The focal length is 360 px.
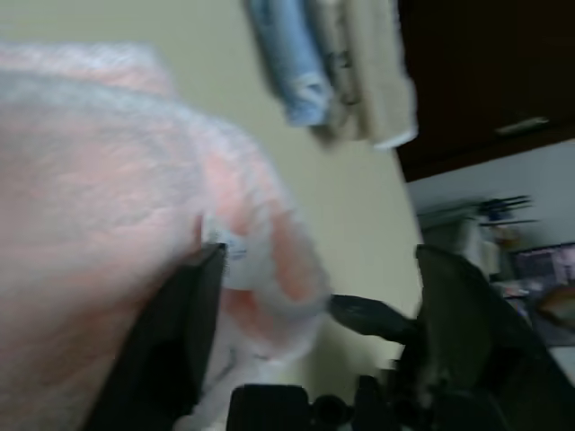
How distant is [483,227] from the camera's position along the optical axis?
163.1 cm

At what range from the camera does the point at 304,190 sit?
0.982 feet

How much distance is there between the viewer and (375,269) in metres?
0.393

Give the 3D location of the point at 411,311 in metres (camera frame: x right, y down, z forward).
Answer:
(0.161, 0.118, 0.458)

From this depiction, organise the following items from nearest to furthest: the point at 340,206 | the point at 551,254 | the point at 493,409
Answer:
1. the point at 493,409
2. the point at 340,206
3. the point at 551,254

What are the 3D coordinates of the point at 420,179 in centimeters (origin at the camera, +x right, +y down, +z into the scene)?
(69.0, -21.1, 183.6)

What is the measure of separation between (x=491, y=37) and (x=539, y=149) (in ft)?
1.750

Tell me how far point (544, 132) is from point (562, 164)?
165 millimetres

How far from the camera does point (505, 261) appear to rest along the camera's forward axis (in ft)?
5.231

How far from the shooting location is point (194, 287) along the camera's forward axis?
0.096 meters

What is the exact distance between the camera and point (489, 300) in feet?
0.286

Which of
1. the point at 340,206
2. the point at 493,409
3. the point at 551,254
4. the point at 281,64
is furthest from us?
the point at 551,254

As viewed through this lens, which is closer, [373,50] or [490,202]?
[373,50]

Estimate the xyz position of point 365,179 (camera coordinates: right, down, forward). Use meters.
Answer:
(0.093, -0.048, 0.423)

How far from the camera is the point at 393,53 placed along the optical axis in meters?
0.323

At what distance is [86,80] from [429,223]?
1681 mm

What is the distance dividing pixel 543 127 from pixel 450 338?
183.7 cm

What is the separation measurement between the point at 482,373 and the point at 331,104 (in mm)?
266

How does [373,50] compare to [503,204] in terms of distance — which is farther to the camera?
[503,204]

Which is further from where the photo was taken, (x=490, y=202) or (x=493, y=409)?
(x=490, y=202)

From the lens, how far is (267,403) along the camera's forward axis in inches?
2.55

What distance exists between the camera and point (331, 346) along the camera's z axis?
11.18 inches

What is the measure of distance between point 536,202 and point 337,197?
5.515 ft
